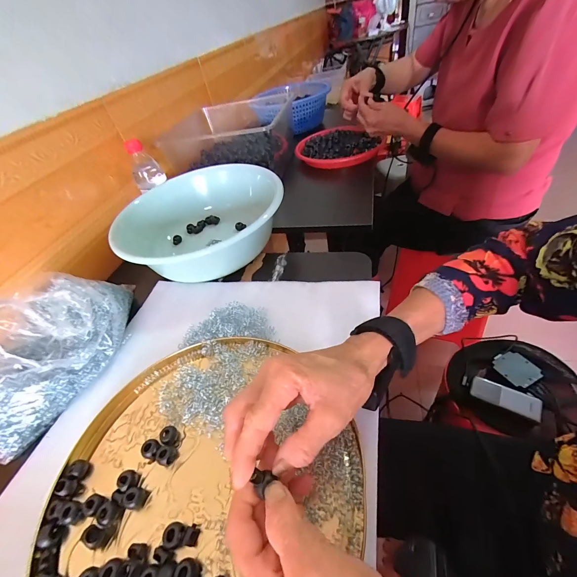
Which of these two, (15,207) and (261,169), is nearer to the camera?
(15,207)

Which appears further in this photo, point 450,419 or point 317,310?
point 450,419

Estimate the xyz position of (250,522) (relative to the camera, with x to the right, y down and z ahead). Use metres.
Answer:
(-0.026, 0.160, 0.196)

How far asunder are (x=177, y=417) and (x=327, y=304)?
226 millimetres

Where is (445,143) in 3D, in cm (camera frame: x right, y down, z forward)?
(31.7, -29.2, 57.5)

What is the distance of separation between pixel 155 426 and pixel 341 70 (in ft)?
6.75

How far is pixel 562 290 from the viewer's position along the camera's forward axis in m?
0.25

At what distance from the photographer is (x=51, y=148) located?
17.06 inches

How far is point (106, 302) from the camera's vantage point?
0.40m

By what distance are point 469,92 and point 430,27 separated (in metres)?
1.57

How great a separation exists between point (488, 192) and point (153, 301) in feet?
2.30

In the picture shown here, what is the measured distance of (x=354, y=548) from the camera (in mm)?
220

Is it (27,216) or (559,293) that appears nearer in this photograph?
(559,293)

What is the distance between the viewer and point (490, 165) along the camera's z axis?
1.894 feet

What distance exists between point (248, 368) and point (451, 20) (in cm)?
78.1

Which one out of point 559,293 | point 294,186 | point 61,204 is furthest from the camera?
point 294,186

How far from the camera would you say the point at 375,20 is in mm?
1513

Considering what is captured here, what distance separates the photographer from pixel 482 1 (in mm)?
476

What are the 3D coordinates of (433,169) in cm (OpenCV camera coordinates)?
(32.5, -26.6, 63.7)

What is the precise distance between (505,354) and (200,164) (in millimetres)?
858

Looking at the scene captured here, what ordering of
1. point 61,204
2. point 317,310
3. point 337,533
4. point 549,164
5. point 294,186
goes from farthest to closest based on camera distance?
point 294,186 > point 549,164 > point 61,204 > point 317,310 > point 337,533

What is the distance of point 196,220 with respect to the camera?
600mm

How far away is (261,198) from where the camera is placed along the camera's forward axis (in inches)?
21.56
